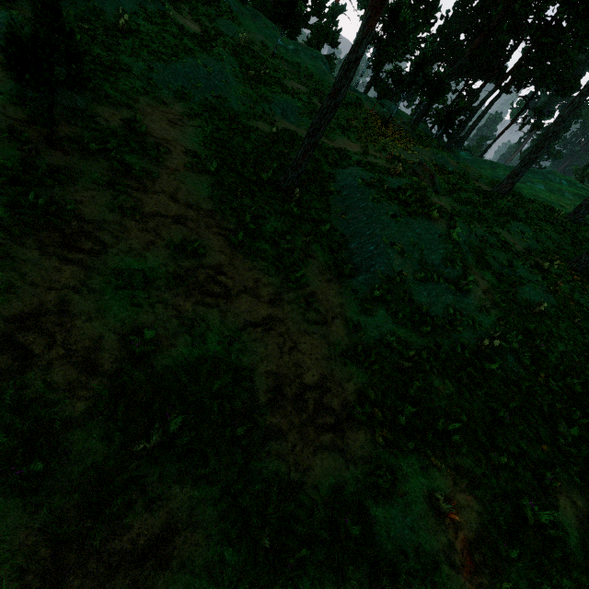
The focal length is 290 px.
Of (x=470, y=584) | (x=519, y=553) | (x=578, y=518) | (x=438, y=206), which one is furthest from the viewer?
(x=438, y=206)

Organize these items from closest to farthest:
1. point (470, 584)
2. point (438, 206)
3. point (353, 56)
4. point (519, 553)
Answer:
point (470, 584), point (519, 553), point (353, 56), point (438, 206)

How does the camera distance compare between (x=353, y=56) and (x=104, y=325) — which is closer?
(x=104, y=325)

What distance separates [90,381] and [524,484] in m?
9.66

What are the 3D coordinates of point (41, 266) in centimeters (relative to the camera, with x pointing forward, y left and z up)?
(577, 495, 55)

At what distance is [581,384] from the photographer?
422 inches

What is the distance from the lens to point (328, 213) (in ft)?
43.7

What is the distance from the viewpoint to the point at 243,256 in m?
9.23

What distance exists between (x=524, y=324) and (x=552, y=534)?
304 inches

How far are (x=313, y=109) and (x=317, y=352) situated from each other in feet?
69.3

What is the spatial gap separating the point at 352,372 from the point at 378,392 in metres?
0.82

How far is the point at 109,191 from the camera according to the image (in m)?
8.02

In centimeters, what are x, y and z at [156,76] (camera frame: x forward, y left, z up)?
(1390, 649, 1027)

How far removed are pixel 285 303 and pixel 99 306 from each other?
15.0ft

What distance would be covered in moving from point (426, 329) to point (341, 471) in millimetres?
5364

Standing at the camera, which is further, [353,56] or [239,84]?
[239,84]

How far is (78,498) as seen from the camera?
13.0 ft

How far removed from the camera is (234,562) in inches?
170

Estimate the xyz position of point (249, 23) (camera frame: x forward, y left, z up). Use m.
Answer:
(32.09, 4.86, 29.54)

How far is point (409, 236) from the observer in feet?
38.8

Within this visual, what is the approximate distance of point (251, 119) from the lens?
16250 millimetres

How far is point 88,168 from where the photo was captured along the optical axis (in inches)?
323

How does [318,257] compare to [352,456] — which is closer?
[352,456]
